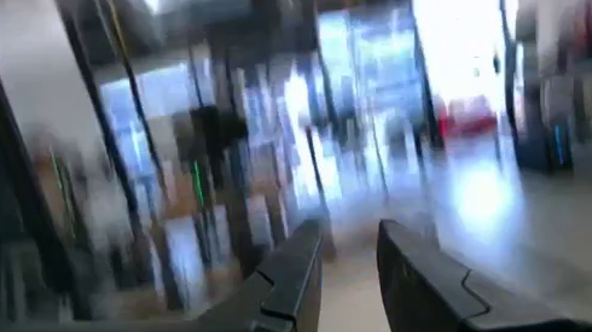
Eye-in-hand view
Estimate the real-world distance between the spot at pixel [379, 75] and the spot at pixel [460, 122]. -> Best guess: 95 cm.
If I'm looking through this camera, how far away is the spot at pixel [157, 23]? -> Close to 330 cm.
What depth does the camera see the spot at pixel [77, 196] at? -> I'd say 307 cm.
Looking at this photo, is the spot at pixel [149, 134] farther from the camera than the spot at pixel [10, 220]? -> yes
